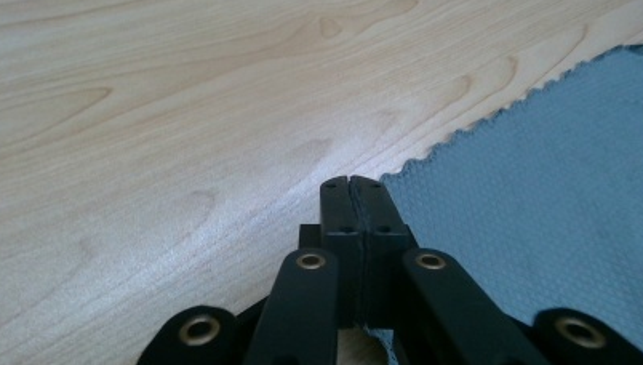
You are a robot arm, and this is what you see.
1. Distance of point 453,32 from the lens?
18.7 centimeters
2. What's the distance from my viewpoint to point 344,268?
7.9 centimeters
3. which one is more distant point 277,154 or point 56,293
point 277,154
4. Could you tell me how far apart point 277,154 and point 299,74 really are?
4.4 centimeters
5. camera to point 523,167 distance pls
15.2 centimeters
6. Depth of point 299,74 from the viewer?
15.9 centimeters
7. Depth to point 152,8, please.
16.5 centimeters
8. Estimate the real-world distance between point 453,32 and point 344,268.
16.1 centimeters
